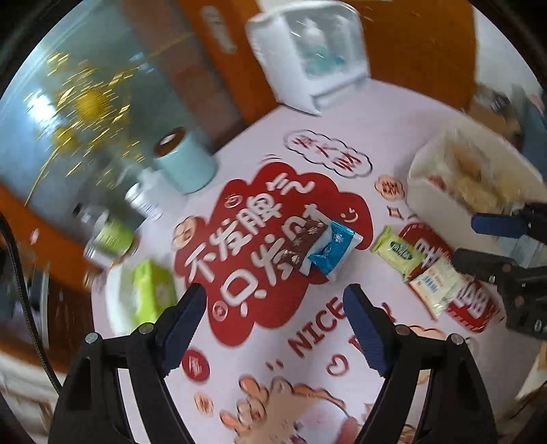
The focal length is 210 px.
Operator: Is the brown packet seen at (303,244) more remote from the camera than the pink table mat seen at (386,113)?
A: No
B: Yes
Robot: A: No
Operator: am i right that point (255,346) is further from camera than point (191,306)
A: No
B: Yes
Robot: B: Yes
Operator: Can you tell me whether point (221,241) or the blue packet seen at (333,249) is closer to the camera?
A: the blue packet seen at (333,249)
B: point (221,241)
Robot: A: the blue packet seen at (333,249)
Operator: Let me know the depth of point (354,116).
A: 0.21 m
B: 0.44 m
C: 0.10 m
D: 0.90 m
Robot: B: 0.44 m
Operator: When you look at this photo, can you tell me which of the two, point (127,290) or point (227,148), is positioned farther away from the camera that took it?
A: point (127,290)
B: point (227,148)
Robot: B: point (227,148)
